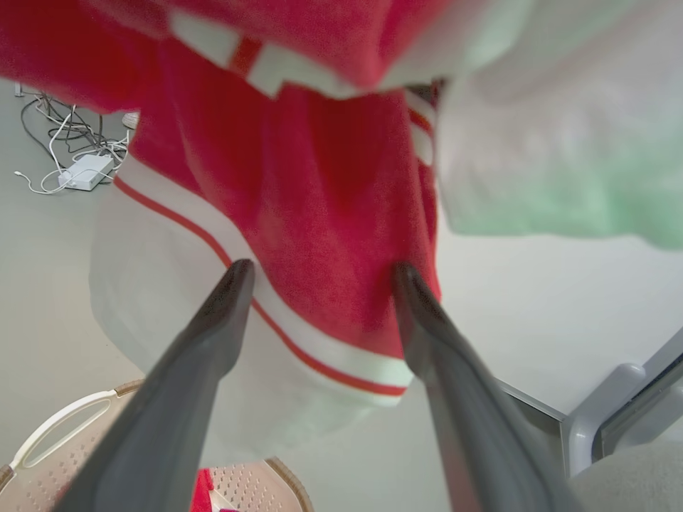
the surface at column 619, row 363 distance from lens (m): 0.57
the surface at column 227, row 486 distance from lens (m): 0.45
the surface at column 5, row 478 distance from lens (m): 0.30
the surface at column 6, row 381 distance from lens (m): 0.51
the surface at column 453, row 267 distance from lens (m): 0.63
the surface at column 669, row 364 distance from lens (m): 0.54
